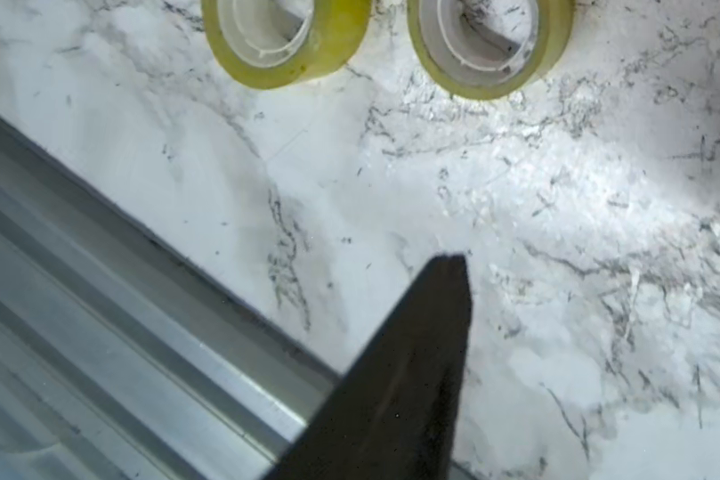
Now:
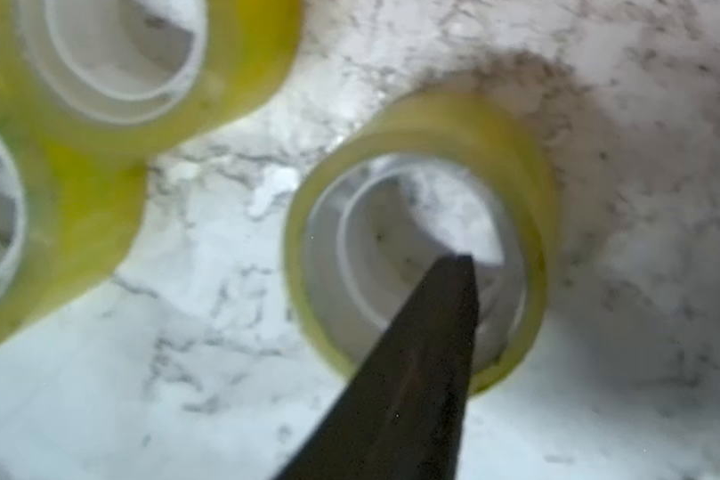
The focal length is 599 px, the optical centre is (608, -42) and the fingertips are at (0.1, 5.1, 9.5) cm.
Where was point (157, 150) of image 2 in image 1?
out of view
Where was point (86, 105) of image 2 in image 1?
out of view
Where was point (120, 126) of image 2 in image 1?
out of view
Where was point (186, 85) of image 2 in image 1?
out of view
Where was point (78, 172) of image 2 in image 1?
out of view
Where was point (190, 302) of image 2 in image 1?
[391, 83]
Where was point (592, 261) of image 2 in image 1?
[646, 70]
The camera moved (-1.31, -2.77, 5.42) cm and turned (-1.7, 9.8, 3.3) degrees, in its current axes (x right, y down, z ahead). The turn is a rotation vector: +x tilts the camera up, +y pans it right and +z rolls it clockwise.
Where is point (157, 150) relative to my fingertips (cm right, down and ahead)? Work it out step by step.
Match in image 1: out of view, so can't triangulate
Estimated depth ~ 10.0 cm
Right of the camera ~ -7.5 cm
Down from the camera ~ 3.0 cm
From the fingertips = (right, down, depth) - fingertips = (-7.5, 3.0, 10.0) - (0.1, 5.1, 9.5) = (-7.6, -2.1, 0.5) cm
Between the fingers? no
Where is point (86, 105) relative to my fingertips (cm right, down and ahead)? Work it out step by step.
Match in image 1: out of view, so can't triangulate
Estimated depth ~ 10.1 cm
Right of the camera ~ -8.8 cm
Down from the camera ~ 2.3 cm
From the fingertips = (right, down, depth) - fingertips = (-8.8, 2.3, 10.1) - (0.1, 5.1, 9.5) = (-8.9, -2.8, 0.6) cm
Between the fingers? no
